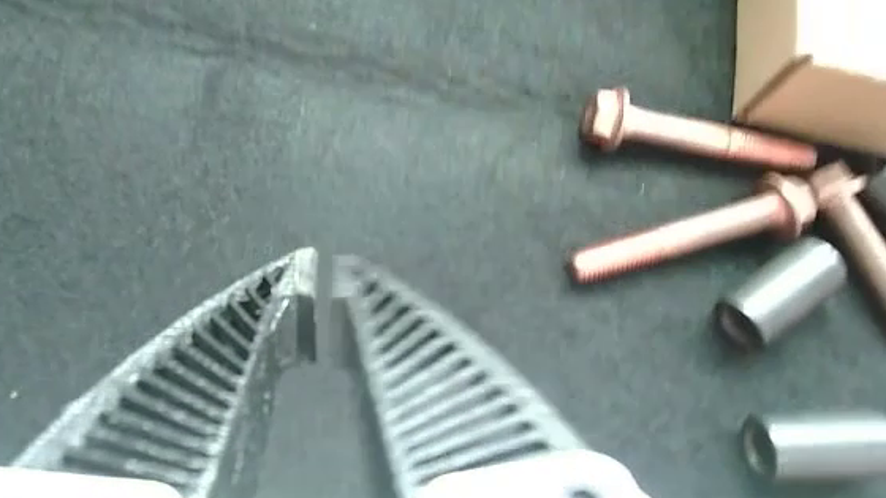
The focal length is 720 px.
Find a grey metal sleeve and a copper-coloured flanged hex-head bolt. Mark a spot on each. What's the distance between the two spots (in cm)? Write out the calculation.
Grey metal sleeve: at (806, 446), depth ~ 18.4 cm
Copper-coloured flanged hex-head bolt: at (782, 209), depth ~ 21.1 cm
Offset in the image plane ~ 6.0 cm
Depth offset = 21.1 - 18.4 = 2.7 cm
Distance = sqrt(offset in the image plane**2 + depth offset**2) = sqrt(6.0**2 + 2.7**2) = 6.6 cm
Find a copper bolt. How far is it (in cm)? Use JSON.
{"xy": [834, 185], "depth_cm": 21.3}
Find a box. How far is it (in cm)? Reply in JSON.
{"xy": [823, 59], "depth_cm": 19.6}
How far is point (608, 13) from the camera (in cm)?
25.0
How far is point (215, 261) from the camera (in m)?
0.21
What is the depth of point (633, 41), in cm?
24.6
